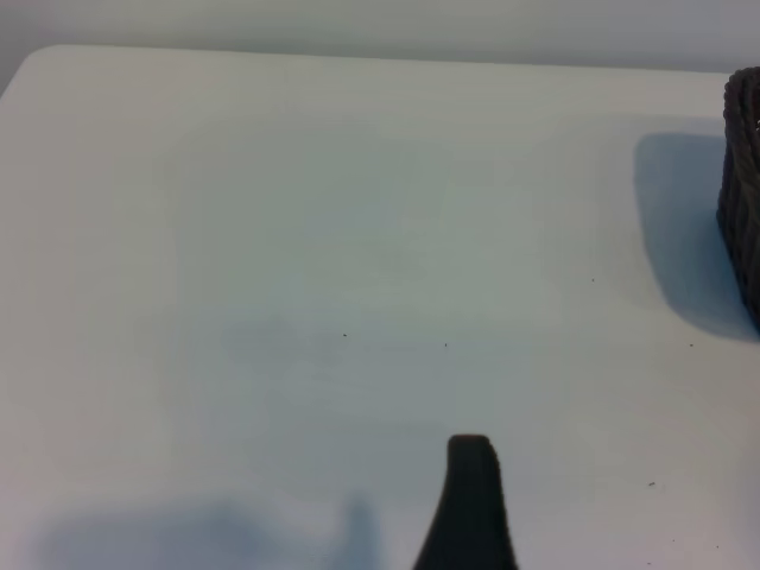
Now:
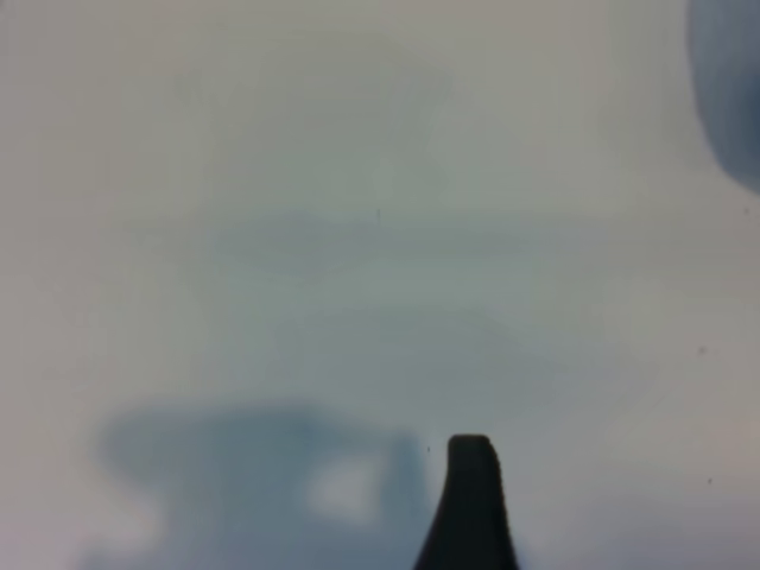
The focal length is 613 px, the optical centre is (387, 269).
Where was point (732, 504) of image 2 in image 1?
out of view
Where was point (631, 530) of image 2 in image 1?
out of view
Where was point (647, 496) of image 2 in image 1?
out of view
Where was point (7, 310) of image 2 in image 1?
out of view
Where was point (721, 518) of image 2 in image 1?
out of view
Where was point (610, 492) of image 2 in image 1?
out of view
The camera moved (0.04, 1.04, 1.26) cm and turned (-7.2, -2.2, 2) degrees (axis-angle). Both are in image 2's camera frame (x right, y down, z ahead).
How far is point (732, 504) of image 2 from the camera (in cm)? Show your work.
In image 1: out of view, so can't triangulate
Depth ≈ 18.9 cm
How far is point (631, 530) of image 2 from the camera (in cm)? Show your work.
In image 1: out of view, so can't triangulate
Depth ≈ 18.6 cm
